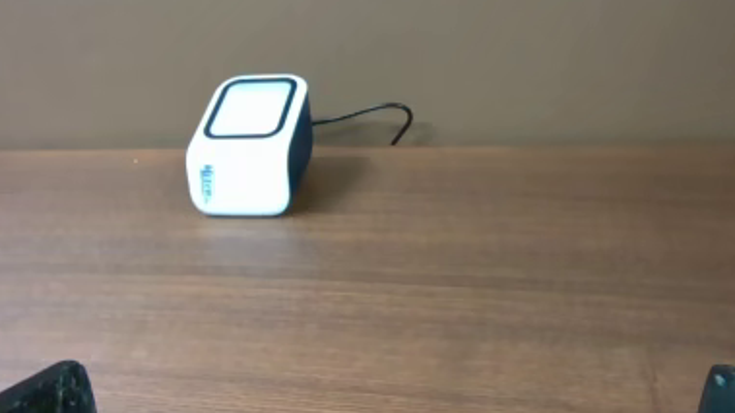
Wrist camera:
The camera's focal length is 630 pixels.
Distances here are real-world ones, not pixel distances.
- I'd like to know the distance between the spot at 483,342 and the spot at 272,68.
- That's roughly 38.2 cm.
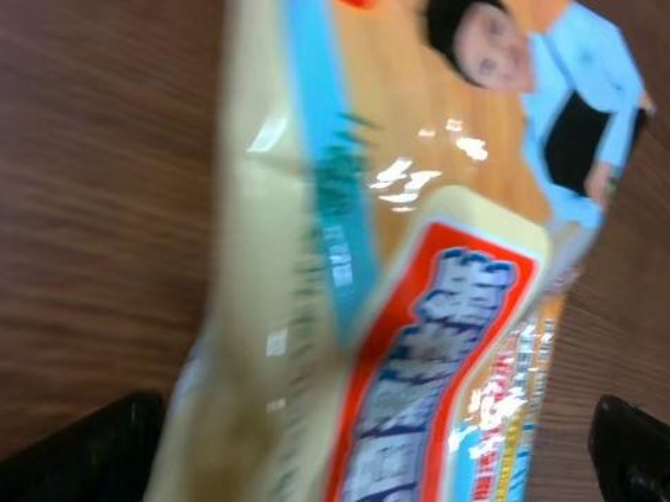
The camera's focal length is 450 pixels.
- I'd like to know the distance between the spot at 631,452 and the spot at 105,105.
- That's roughly 12.5 cm.
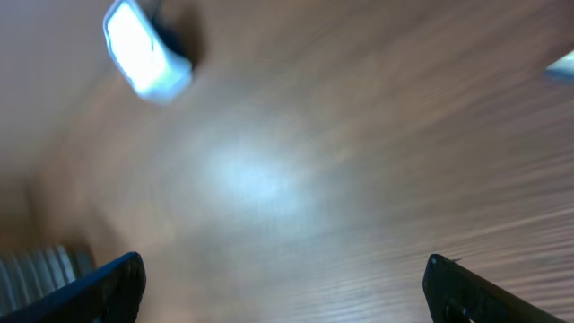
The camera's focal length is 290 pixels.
- I'd like to know the distance between the spot at 451,217 and the spot at 132,250.
- That's roughly 60.4 cm.
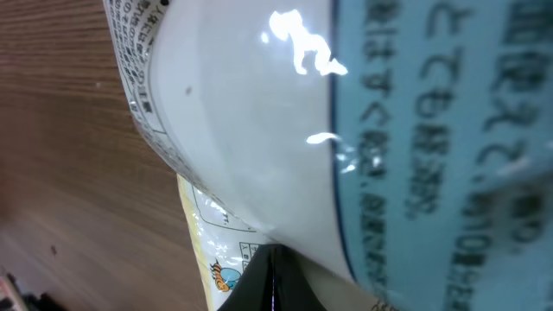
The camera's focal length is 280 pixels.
- I'd like to know the distance between the spot at 35,179 and the spot at 91,119.
- That's roughly 14.2 cm.
